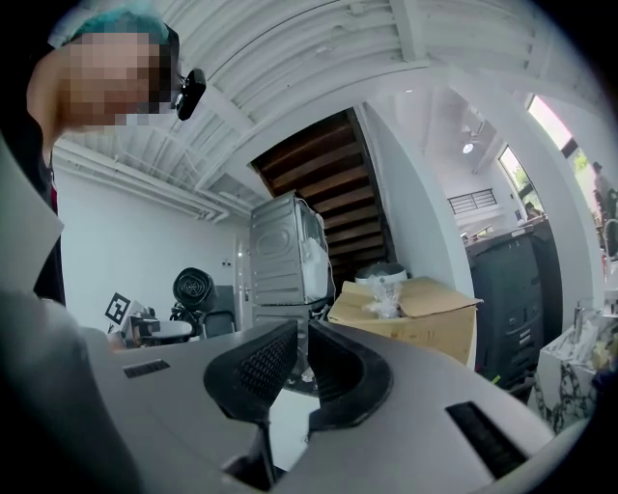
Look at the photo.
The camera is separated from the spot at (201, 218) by 219 cm.
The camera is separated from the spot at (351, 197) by 181 cm.
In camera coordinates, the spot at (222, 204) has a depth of 210 cm.
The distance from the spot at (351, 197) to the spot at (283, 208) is 108 cm.
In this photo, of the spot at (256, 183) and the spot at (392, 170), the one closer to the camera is the spot at (392, 170).
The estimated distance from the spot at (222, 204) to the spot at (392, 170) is 235 cm.
